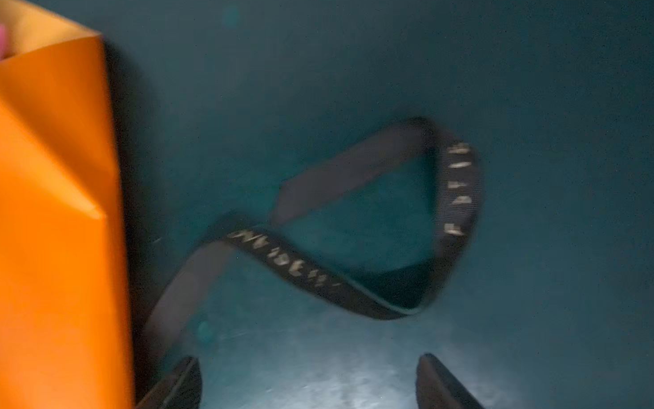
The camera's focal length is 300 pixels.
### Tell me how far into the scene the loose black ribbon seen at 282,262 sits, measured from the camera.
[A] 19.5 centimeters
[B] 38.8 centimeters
[A] 19.5 centimeters

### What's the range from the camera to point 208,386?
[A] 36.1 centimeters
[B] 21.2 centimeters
[B] 21.2 centimeters

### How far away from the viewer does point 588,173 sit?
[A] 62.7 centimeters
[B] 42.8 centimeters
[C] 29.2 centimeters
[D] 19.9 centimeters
[D] 19.9 centimeters

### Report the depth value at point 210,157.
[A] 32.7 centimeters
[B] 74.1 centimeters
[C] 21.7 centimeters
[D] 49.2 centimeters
[C] 21.7 centimeters

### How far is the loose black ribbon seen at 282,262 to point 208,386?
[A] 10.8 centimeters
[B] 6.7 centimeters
[A] 10.8 centimeters

